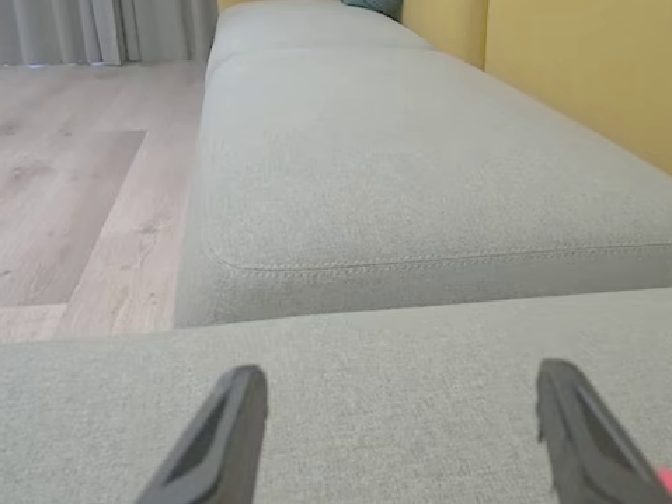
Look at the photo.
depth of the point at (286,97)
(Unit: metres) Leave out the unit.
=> 1.057
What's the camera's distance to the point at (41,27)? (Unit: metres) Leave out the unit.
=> 3.497
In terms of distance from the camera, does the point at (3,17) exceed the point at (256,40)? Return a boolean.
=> true
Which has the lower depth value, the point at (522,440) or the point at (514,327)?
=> point at (522,440)
